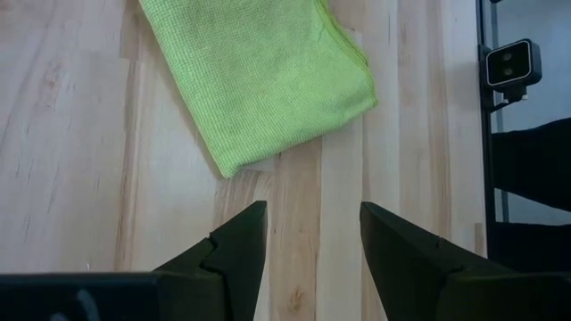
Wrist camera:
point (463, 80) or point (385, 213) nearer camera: point (385, 213)
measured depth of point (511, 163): 362mm
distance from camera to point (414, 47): 307mm
